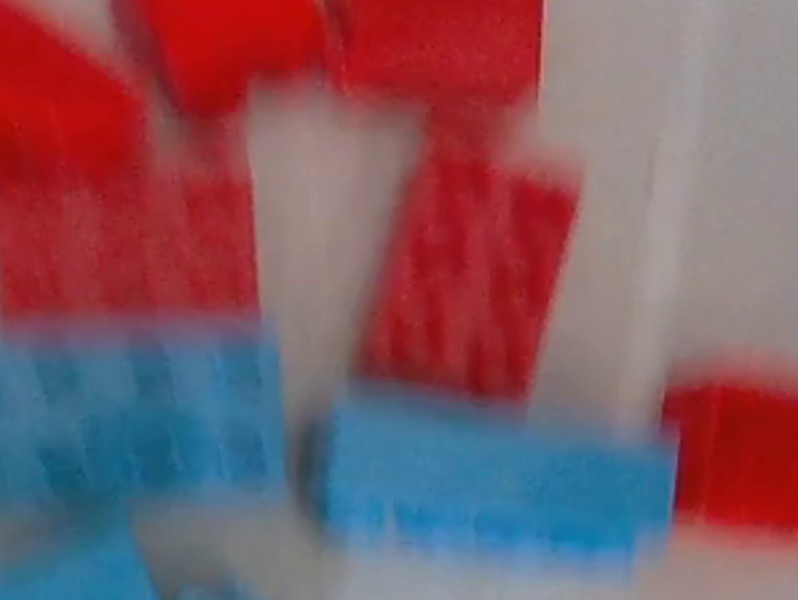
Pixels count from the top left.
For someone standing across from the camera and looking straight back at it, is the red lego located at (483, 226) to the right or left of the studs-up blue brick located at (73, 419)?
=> Left.
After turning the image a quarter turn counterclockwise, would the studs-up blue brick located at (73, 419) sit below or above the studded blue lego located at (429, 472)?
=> Below.
